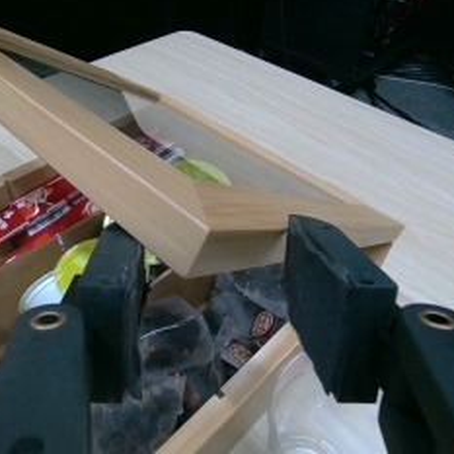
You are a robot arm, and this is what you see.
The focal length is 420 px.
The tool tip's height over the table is 19 centimeters.
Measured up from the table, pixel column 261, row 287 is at 7 centimeters.
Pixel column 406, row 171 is 0 centimeters above the table.
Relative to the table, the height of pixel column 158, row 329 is 7 centimeters.
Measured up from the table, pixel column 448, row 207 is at 0 centimeters.
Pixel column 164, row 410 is 7 centimeters above the table.
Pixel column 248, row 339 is 5 centimeters above the table.
